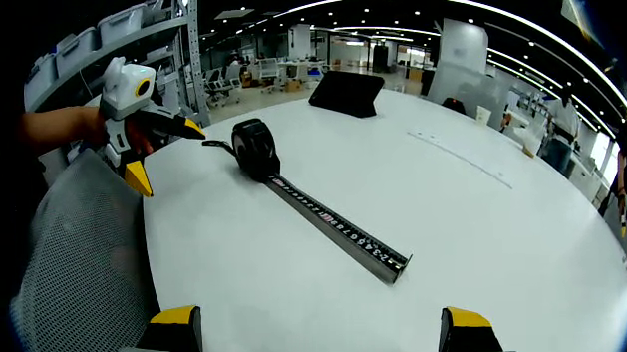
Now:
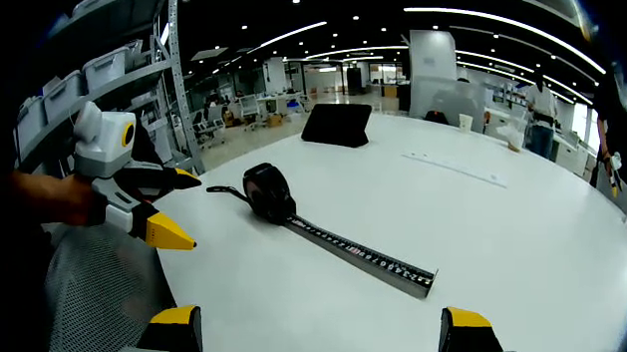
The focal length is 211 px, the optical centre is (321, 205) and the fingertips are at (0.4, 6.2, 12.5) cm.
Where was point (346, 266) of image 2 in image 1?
[317, 235]
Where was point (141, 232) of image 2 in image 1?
[122, 174]
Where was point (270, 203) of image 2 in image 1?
[253, 159]
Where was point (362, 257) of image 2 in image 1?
[333, 226]
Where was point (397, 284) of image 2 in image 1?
[365, 262]
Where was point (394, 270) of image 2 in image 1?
[364, 246]
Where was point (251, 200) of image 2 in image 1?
[237, 155]
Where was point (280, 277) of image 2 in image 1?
[247, 234]
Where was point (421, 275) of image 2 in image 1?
[392, 257]
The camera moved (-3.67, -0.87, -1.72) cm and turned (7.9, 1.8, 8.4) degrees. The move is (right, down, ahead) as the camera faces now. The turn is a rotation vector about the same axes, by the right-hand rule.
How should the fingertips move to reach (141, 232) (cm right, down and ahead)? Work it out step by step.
Match in image 1: (122, 174)
Lens distortion: too large to triangulate
Depth by eye ≈ 13.1 cm
Right of the camera ≈ -15.5 cm
Down from the camera ≈ 2.3 cm
Offset = (right, down, depth) − fingertips = (-15.5, 2.3, 13.1) − (0.4, 6.2, 12.5) = (-15.9, -3.9, 0.6) cm
Between the fingers? no
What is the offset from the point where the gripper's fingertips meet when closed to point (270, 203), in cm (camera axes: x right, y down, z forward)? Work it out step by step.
Match in image 1: (253, 159)
Lens distortion: too large to triangulate
Depth by eye ≈ 31.3 cm
Right of the camera = (x − centre x) × depth / focal length = (270 − 321) × 31.3 / 211 = -7.6 cm
Down from the camera = (y − centre y) × depth / focal length = (203 − 205) × 31.3 / 211 = -0.3 cm
Offset = (right, down, depth) − fingertips = (-7.6, -0.3, 31.3) − (0.4, 6.2, 12.5) = (-8.0, -6.5, 18.8) cm
Between the fingers? no
